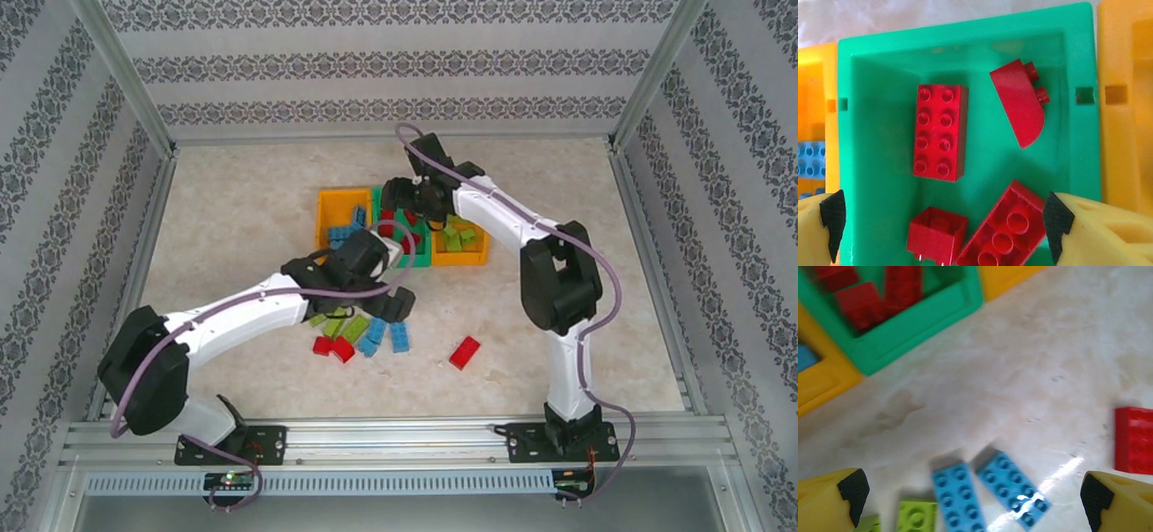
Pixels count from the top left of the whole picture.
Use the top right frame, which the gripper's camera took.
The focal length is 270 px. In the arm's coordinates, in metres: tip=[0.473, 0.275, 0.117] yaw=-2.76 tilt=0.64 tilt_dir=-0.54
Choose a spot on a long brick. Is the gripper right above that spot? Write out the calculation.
Long brick: pixel (941, 131)
Spot straight below the gripper: (1001, 163)
Offset right in the picture ≈ -0.035 m
Offset up in the picture ≈ 0.022 m
Picture right, in the arm's axes = (cos(yaw), sin(yaw)) = (cos(-2.76), sin(-2.76)) = (-0.928, -0.372)
Picture up, in the arm's axes = (-sin(yaw), cos(yaw)) = (0.372, -0.928)
Move = offset right × picture right + offset up × picture up = -0.035 × (-0.928, -0.372) + 0.022 × (0.372, -0.928) = (0.041, -0.007) m
Target = tip + move = (0.473, 0.275) + (0.041, -0.007) = (0.514, 0.268) m
Distance to move = √(0.041² + (-0.007)²) = 0.042 m
Lined up (within 0.02 m)? 0.042 ≥ 0.02, so no
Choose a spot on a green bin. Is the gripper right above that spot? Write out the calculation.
Green bin: pixel (860, 143)
Spot straight below the gripper: (1001, 163)
Offset right in the picture ≈ -0.059 m
Offset up in the picture ≈ 0.017 m
Picture right, in the arm's axes = (cos(yaw), sin(yaw)) = (cos(-2.76), sin(-2.76)) = (-0.928, -0.372)
Picture up, in the arm's axes = (-sin(yaw), cos(yaw)) = (0.372, -0.928)
Move = offset right × picture right + offset up × picture up = -0.059 × (-0.928, -0.372) + 0.017 × (0.372, -0.928) = (0.061, 0.006) m
Target = tip + move = (0.473, 0.275) + (0.061, 0.006) = (0.534, 0.281) m
Distance to move = √(0.061² + 0.006²) = 0.061 m
Lined up (within 0.02 m)? 0.061 ≥ 0.02, so no
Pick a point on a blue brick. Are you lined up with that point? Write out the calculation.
Blue brick: pixel (809, 158)
Spot straight below the gripper: (1001, 163)
Offset right in the picture ≈ -0.156 m
Offset up in the picture ≈ -0.003 m
Picture right, in the arm's axes = (cos(yaw), sin(yaw)) = (cos(-2.76), sin(-2.76)) = (-0.928, -0.372)
Picture up, in the arm's axes = (-sin(yaw), cos(yaw)) = (0.372, -0.928)
Move = offset right × picture right + offset up × picture up = -0.156 × (-0.928, -0.372) + (-0.003) × (0.372, -0.928) = (0.144, 0.061) m
Target = tip + move = (0.473, 0.275) + (0.144, 0.061) = (0.617, 0.336) m
Distance to move = √(0.144² + 0.061²) = 0.156 m
Lined up (within 0.02 m)? 0.156 ≥ 0.02, so no
